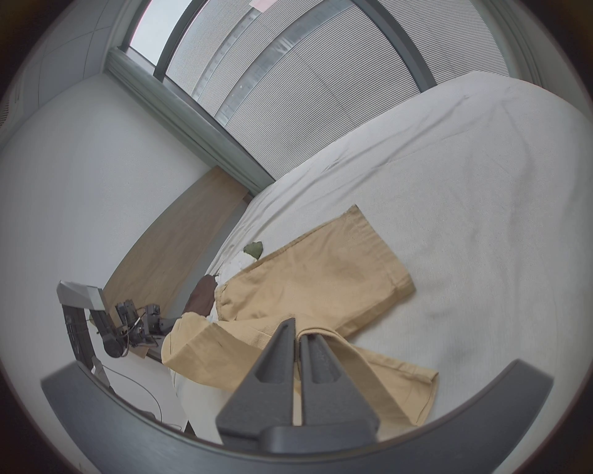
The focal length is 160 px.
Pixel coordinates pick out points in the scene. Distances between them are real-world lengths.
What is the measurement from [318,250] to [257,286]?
0.621 feet

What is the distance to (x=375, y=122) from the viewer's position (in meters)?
0.646

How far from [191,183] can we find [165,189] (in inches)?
8.95

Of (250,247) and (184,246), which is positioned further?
(184,246)

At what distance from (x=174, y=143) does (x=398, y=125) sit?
1647mm

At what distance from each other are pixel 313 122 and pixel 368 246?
109.4 centimetres

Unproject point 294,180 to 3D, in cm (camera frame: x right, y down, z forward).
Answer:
(-0.9, -33.5, 90.4)

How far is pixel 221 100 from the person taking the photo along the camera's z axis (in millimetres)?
969

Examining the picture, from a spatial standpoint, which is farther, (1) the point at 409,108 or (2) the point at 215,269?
(2) the point at 215,269

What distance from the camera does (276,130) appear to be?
3.548ft

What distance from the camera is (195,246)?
98.2cm

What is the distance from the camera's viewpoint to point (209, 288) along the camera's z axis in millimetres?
579

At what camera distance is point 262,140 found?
1163mm

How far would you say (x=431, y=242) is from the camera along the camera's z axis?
0.180 meters

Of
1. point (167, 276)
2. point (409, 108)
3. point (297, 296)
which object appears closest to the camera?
point (297, 296)

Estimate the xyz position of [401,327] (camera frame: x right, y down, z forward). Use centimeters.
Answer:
(12.2, 10.4, 15.0)

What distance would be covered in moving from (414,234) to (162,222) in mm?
1250

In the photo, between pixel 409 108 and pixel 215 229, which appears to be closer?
pixel 409 108

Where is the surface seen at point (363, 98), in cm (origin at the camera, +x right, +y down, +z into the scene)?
(43.2, -88.6, 77.0)

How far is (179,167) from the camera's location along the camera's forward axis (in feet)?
3.600

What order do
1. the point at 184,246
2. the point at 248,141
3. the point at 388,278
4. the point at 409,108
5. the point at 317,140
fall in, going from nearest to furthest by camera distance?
1. the point at 388,278
2. the point at 409,108
3. the point at 184,246
4. the point at 317,140
5. the point at 248,141

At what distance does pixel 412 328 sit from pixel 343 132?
118.4 cm

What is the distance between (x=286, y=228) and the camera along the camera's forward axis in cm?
53.8
